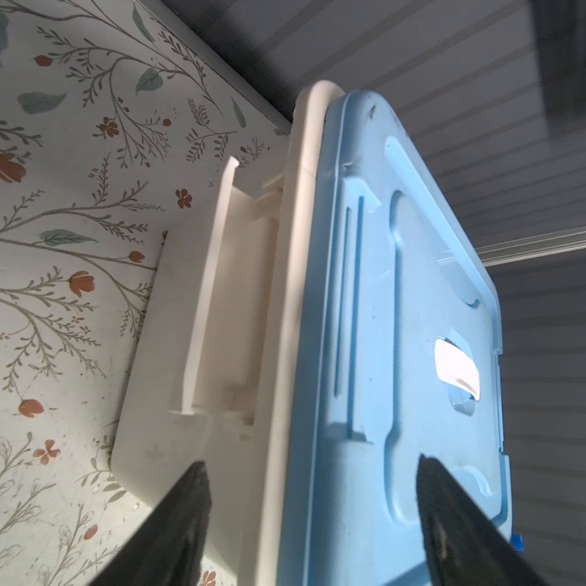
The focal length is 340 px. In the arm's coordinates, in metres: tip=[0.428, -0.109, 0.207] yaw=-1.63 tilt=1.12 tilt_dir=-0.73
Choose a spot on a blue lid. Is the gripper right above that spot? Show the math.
Blue lid: pixel (401, 290)
Spot straight below the gripper: (259, 473)
Error right in the image ≈ 0.089 m
Error up in the image ≈ 0.075 m
Image right, in the arm's axes = (cos(yaw), sin(yaw)) = (cos(-1.63), sin(-1.63)) = (-0.059, -0.998)
Image up, in the arm's axes = (-sin(yaw), cos(yaw)) = (0.998, -0.059)
Move = error right × image right + error up × image up = 0.089 × (-0.059, -0.998) + 0.075 × (0.998, -0.059) = (0.070, -0.093) m
New position = tip + move = (0.428, -0.109) + (0.070, -0.093) = (0.498, -0.202) m
Length of the move = √(0.070² + (-0.093)²) = 0.116 m
Lined up (within 0.02 m)? 0.116 ≥ 0.02, so no
